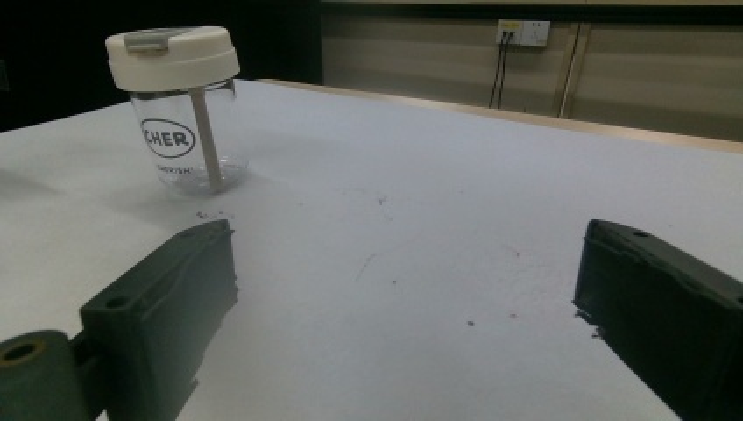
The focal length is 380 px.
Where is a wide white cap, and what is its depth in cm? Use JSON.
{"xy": [169, 58], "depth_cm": 23.6}
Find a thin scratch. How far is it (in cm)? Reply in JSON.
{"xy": [372, 255], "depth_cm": 23.0}
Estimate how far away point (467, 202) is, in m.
0.277
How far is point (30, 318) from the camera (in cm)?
19.6
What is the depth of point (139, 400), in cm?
6.2
